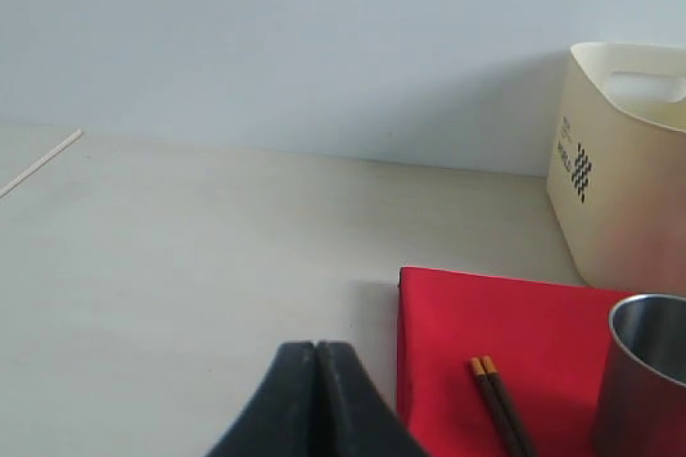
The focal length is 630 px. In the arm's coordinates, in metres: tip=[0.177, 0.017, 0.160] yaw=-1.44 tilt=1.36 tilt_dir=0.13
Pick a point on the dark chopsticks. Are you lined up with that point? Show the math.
Dark chopsticks: pixel (524, 455)
Spot straight below the gripper: below the picture
Gap right in the picture ≈ 0.113 m
Gap up in the picture ≈ 0.129 m
Picture right, in the arm's axes = (cos(yaw), sin(yaw)) = (cos(-1.44), sin(-1.44)) = (0.130, -0.991)
Picture up, in the arm's axes = (-sin(yaw), cos(yaw)) = (0.991, 0.130)
Move = gap right · picture right + gap up · picture up = 0.113 · (0.130, -0.991) + 0.129 · (0.991, 0.130) = (0.143, -0.095) m
New position = tip + move = (0.177, 0.017) + (0.143, -0.095) = (0.320, -0.078) m
Length of the move = √(0.143² + (-0.095)²) = 0.172 m
Lined up (within 0.02 m)? 0.172 ≥ 0.02, so no
